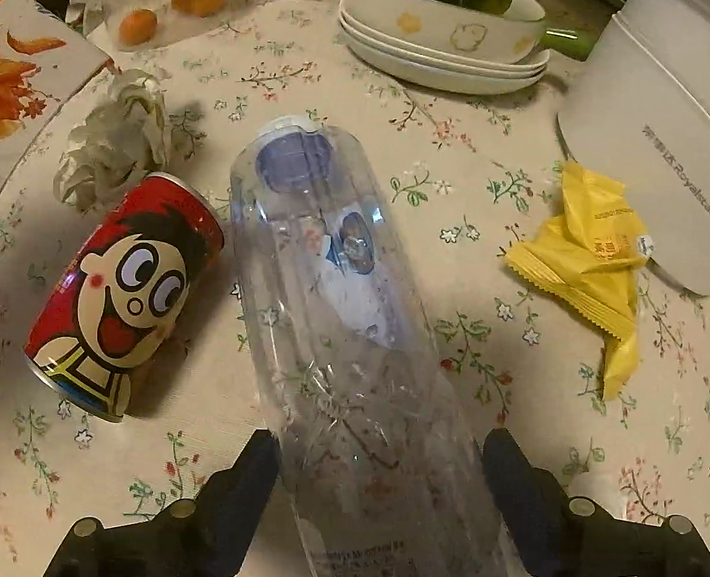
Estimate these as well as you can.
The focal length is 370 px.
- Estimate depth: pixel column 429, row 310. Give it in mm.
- 160mm from the camera.
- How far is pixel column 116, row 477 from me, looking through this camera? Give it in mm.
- Approximately 113mm.
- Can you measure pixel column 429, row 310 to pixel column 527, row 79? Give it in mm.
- I'd say 203mm.
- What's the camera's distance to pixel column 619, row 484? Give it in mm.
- About 130mm from the camera.
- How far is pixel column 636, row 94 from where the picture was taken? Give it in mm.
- 146mm, roughly.
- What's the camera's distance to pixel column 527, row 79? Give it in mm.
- Pixel column 527, row 79 sits about 220mm away.
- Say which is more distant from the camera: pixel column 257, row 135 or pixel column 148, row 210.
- Pixel column 257, row 135, by depth.
